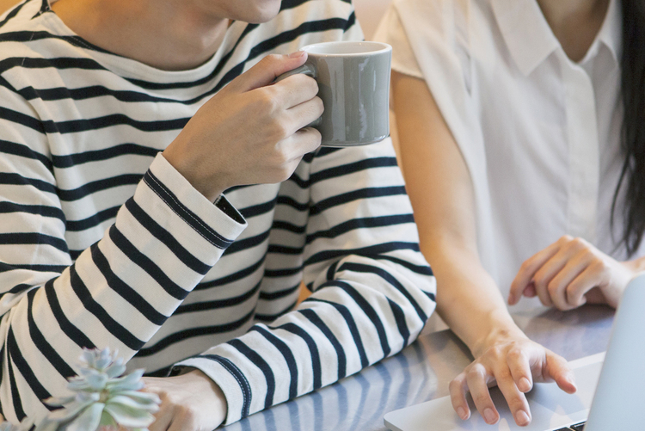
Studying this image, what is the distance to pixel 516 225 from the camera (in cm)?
151

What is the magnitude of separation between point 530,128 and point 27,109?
0.76 meters

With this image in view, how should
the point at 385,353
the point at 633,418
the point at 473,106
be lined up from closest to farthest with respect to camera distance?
the point at 633,418, the point at 385,353, the point at 473,106

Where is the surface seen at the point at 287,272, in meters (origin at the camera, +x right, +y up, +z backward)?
(-0.04, -0.07, -1.22)

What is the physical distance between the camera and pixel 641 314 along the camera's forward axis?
1.91 feet

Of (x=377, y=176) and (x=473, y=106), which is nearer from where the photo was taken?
(x=377, y=176)

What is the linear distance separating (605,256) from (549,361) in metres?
0.28

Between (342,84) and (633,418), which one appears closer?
(633,418)

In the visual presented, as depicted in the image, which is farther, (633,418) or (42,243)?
(42,243)

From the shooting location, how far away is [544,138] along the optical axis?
4.76 ft

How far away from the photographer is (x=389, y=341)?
962mm

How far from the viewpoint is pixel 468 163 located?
137cm

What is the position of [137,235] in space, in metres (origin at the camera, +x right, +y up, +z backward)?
(-0.15, -0.02, -0.82)

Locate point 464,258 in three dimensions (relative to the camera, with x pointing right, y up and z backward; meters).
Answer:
(0.18, -0.05, -1.21)

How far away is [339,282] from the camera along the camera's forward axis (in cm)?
101

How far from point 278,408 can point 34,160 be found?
1.13 feet

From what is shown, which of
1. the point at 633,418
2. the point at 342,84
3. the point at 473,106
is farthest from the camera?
the point at 473,106

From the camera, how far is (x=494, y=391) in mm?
858

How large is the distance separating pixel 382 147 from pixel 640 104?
1.63 ft

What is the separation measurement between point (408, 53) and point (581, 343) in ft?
1.85

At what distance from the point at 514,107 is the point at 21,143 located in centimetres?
75

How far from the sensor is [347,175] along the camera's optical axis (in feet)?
3.61

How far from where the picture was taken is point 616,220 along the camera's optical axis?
1478 millimetres
